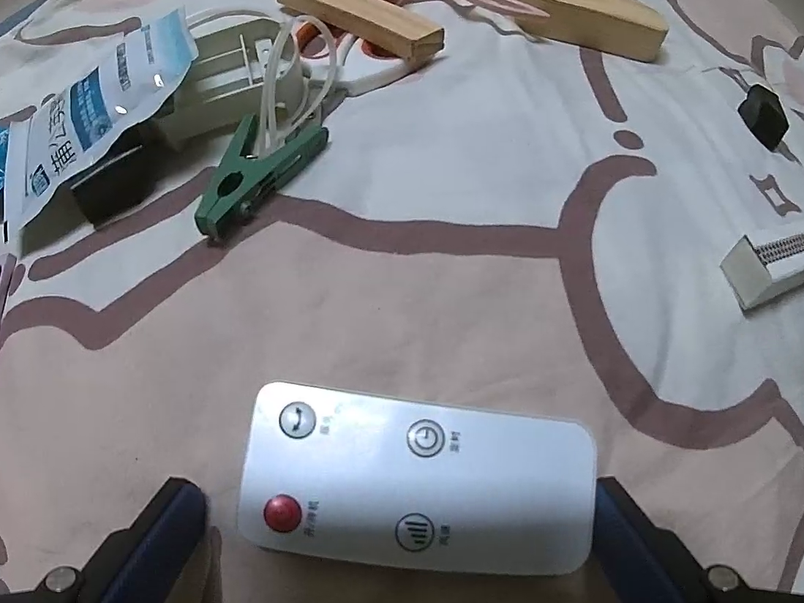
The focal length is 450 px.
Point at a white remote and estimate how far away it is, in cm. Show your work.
Position in the image: (346, 476)
Edges: (408, 567), (430, 404)
Size in pixels = sqrt((430 - 408)**2 + (567 - 404)**2) = 164 px
Physical size ~ 3.8 cm
Distance = focal length * physical size / size in pixels = 450 * 3.8 / 164 = 10.4 cm
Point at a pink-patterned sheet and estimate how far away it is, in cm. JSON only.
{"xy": [512, 228], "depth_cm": 12.8}
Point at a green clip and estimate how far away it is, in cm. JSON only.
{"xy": [240, 185], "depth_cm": 12.1}
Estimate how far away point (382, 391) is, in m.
0.111
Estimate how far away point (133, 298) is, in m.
0.121
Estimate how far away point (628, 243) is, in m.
0.126
